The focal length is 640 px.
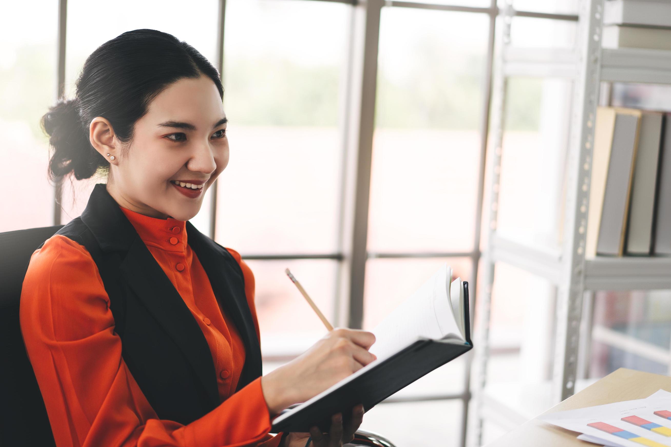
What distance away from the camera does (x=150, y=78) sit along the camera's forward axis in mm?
1054

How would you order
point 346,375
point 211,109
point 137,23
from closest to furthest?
1. point 346,375
2. point 211,109
3. point 137,23

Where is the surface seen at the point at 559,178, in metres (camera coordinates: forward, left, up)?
(2.29, -0.80, 0.16)

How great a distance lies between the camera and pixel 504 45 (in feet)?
5.81

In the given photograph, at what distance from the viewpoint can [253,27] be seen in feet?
6.09

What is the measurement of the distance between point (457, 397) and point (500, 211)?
68 cm

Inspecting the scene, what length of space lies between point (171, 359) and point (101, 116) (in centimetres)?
43

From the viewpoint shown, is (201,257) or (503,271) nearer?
(201,257)

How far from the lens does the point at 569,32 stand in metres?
2.17

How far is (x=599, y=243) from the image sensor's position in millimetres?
1533

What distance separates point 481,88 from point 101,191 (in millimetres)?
1392

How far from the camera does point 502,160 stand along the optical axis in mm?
2242

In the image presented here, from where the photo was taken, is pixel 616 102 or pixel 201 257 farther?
pixel 616 102

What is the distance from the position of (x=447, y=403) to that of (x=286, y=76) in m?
1.28

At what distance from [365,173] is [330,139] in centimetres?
18

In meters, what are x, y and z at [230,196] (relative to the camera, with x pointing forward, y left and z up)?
(1.92, 0.32, 0.08)

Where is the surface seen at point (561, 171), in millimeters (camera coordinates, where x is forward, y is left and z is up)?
(2288, -805, 185)

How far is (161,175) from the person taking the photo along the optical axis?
1.08 meters

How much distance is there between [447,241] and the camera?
2.19 m

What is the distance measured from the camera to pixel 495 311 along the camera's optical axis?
249 centimetres

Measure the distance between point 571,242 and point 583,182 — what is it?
14 cm

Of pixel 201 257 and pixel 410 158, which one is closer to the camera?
pixel 201 257

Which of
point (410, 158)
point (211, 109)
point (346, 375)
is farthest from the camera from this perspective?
point (410, 158)
